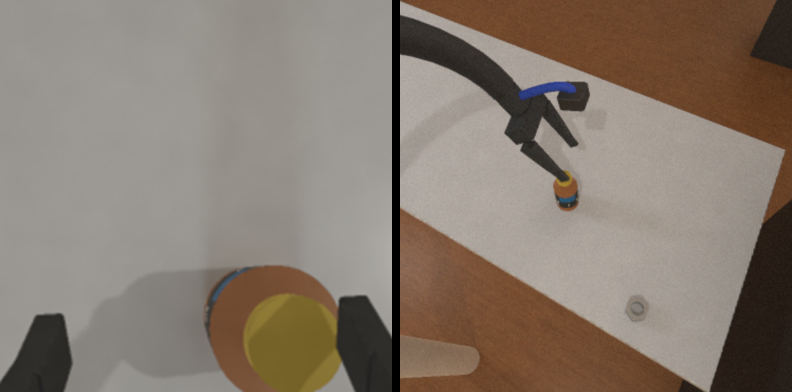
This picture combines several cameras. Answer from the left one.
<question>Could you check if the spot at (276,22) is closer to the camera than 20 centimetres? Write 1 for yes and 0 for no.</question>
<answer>0</answer>
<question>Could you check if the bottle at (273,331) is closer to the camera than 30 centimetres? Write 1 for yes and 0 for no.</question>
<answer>1</answer>
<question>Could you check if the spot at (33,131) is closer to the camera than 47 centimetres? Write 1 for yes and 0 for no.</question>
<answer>1</answer>
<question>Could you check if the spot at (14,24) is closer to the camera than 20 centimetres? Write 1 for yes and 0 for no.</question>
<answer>0</answer>
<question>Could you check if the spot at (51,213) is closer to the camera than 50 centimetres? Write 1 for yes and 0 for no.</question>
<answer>1</answer>
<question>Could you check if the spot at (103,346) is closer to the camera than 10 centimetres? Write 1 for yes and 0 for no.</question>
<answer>0</answer>
